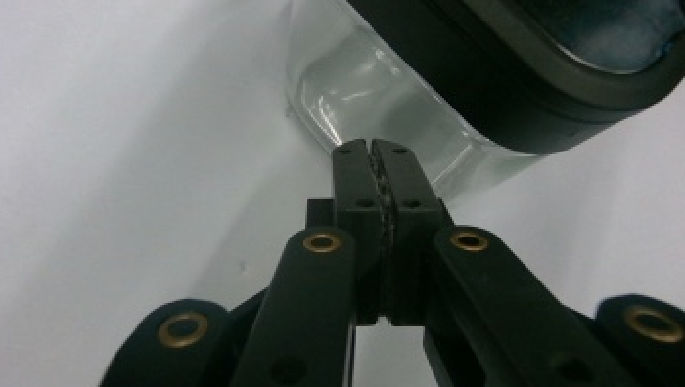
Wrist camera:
Input: What distance is the surface at (x=586, y=147) from the camera at? (in metres) Answer in a sentence.
Output: In camera coordinates, the surface at (x=586, y=147) has a depth of 0.165 m.
Input: Is the surface at (x=502, y=262) farther from the camera than the surface at (x=642, y=268), or is it the other way around? Answer in a sentence.
Output: Checking the surface at (x=502, y=262) against the surface at (x=642, y=268), the farther from the camera turns out to be the surface at (x=642, y=268).
Input: Can you tell how far the surface at (x=502, y=303) is from the camera? (in metres) Answer in a sentence.
Output: The surface at (x=502, y=303) sits 0.062 m from the camera.
Input: Is it the case that the surface at (x=431, y=323) is closer to the camera than the surface at (x=678, y=133)? Return a boolean.
Output: True
Input: Estimate, in the real 3D scene, the distance from the surface at (x=627, y=135) to the surface at (x=502, y=303). (in metres) Answer in a sentence.
Output: The distance from the surface at (x=627, y=135) to the surface at (x=502, y=303) is 0.148 m.
Input: From the camera, how far is the surface at (x=627, y=135)? (in metres) Answer in a sentence.
Output: In this image, the depth of the surface at (x=627, y=135) is roughly 0.170 m.
